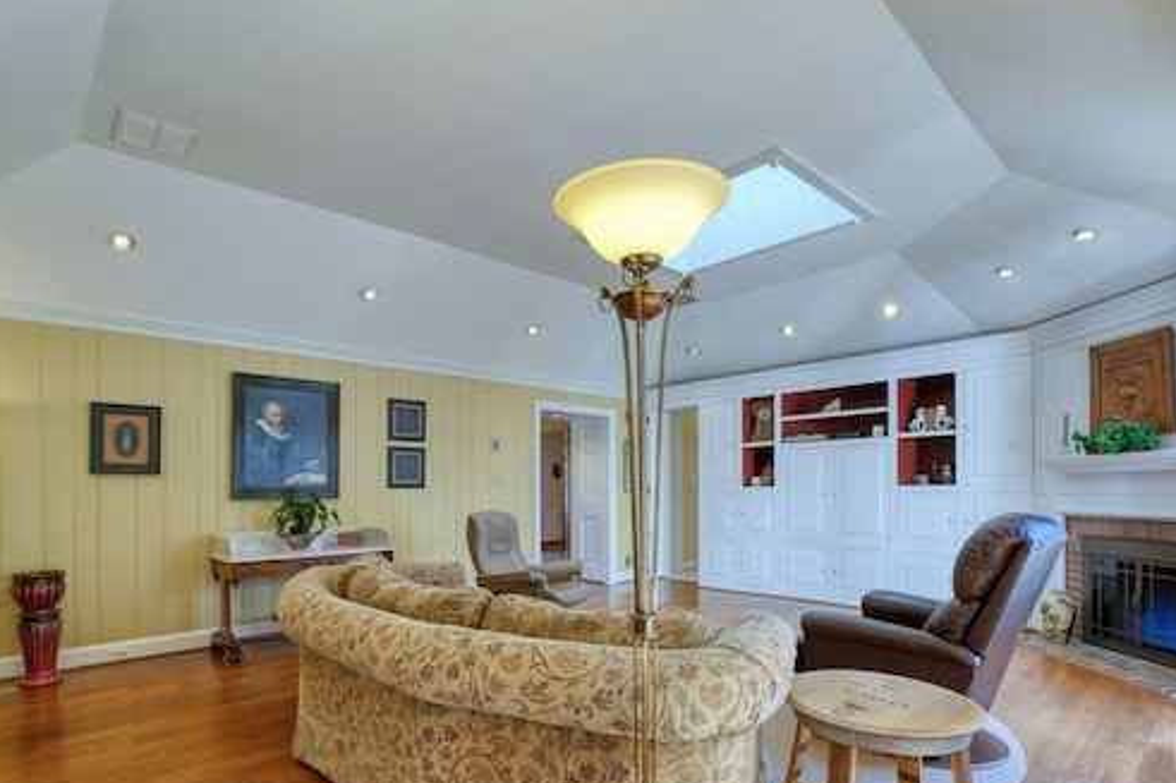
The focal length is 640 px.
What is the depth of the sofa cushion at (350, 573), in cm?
301.2
